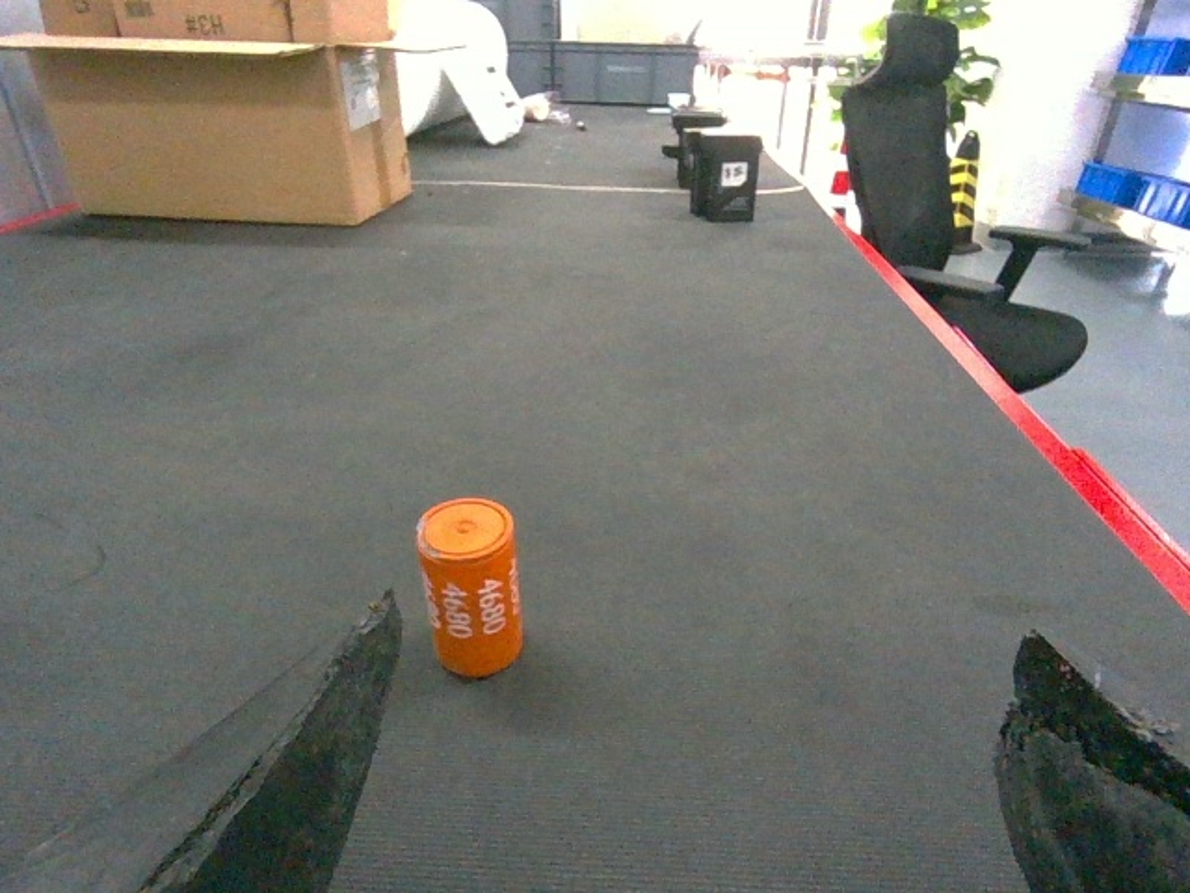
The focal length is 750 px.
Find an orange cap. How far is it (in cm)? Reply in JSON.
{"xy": [469, 586], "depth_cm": 34.2}
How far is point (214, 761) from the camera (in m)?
0.07
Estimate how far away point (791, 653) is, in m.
0.40
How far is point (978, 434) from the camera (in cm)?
61.8
